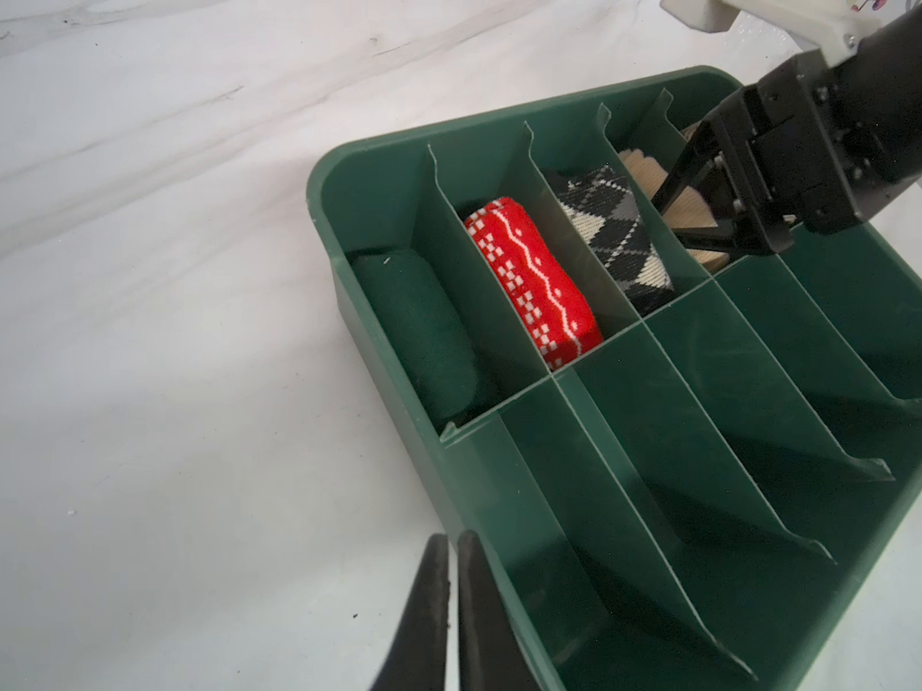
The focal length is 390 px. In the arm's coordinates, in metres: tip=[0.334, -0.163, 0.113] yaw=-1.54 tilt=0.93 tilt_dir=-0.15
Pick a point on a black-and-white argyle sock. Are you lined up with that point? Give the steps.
Black-and-white argyle sock: pixel (596, 197)
Where the gripper would land if lowered straight down: (400, 547)
Offset right in the image ≈ 0.091 m
Offset up in the image ≈ 0.163 m
Image right, in the arm's axes = (cos(yaw), sin(yaw)) = (cos(-1.54), sin(-1.54)) = (0.031, -1.000)
Image up, in the arm's axes = (-sin(yaw), cos(yaw)) = (1.000, 0.031)
Move = offset right × image right + offset up × image up = 0.091 × (0.031, -1.000) + 0.163 × (1.000, 0.031) = (0.166, -0.086) m
Target = tip + move = (0.334, -0.163) + (0.166, -0.086) = (0.500, -0.249) m
Length of the move = √(0.166² + (-0.086)²) = 0.187 m
Lined up (within 0.02 m)? 0.187 ≥ 0.02, so no
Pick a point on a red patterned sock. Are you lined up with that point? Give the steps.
Red patterned sock: pixel (547, 298)
Where the gripper would land if lowered straight down: (400, 547)
Offset right in the image ≈ 0.060 m
Offset up in the image ≈ 0.105 m
Image right, in the arm's axes = (cos(yaw), sin(yaw)) = (cos(-1.54), sin(-1.54)) = (0.031, -1.000)
Image up, in the arm's axes = (-sin(yaw), cos(yaw)) = (1.000, 0.031)
Move = offset right × image right + offset up × image up = 0.060 × (0.031, -1.000) + 0.105 × (1.000, 0.031) = (0.107, -0.057) m
Target = tip + move = (0.334, -0.163) + (0.107, -0.057) = (0.441, -0.220) m
Length of the move = √(0.107² + (-0.057)²) = 0.121 m
Lined up (within 0.02 m)? 0.121 ≥ 0.02, so no
